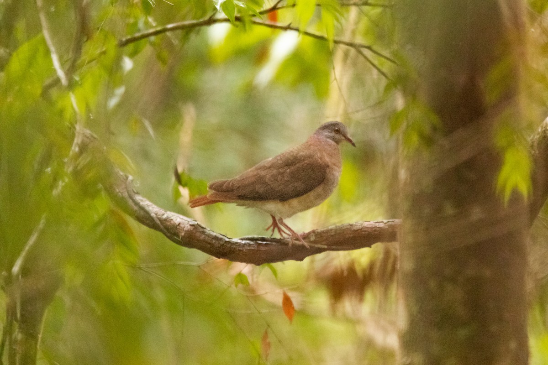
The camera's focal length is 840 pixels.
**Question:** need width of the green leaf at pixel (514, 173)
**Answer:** Around 0.035 meters, I'd say.

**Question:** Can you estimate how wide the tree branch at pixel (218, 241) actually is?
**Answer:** Something like 0.032 meters.

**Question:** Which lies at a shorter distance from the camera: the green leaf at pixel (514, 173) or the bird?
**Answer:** Closer: the green leaf

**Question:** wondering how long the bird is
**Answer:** close to 0.284 meters

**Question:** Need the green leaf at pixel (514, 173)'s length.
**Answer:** Maybe 0.069 meters.

